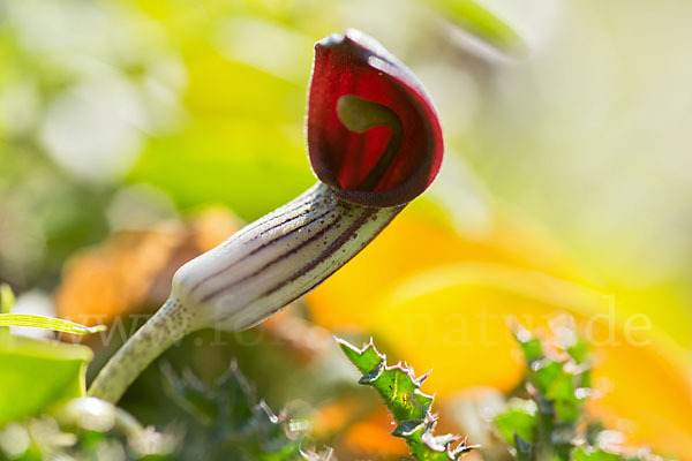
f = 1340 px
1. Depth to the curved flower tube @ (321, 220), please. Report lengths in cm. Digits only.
15
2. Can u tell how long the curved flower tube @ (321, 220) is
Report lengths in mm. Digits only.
50
